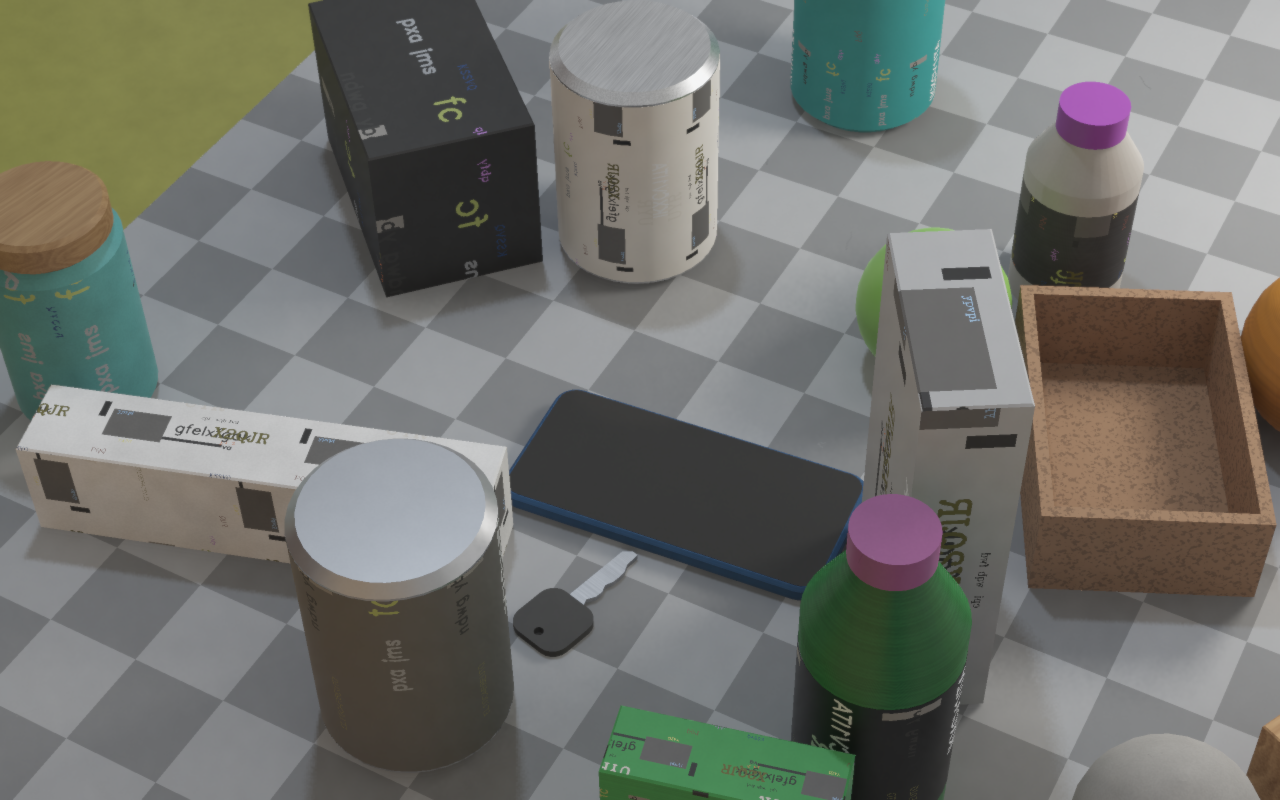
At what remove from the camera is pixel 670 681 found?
81.7 cm

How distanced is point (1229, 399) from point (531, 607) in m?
0.300

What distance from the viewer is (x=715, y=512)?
2.840 feet

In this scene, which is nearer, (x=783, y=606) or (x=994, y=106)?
(x=783, y=606)

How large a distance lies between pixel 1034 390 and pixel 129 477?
14.35 inches

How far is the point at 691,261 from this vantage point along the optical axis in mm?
971

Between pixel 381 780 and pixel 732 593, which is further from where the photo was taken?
pixel 732 593

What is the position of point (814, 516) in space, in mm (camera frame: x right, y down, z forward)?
(71, 47, 863)

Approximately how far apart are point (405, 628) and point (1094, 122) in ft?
1.217

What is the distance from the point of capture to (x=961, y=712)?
31.70 inches

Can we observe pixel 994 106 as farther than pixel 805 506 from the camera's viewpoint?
Yes

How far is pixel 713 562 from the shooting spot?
849 millimetres

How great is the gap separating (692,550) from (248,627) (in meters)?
0.179

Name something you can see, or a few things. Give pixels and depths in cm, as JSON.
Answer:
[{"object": "phone", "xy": [685, 492], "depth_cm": 87.3}, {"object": "tray", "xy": [1141, 444], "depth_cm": 89.6}]

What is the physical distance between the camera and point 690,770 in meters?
0.709

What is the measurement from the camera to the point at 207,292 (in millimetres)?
973

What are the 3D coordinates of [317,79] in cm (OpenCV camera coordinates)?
(-16.5, -16.4, 108.3)

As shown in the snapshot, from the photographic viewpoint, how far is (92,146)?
7.377 feet
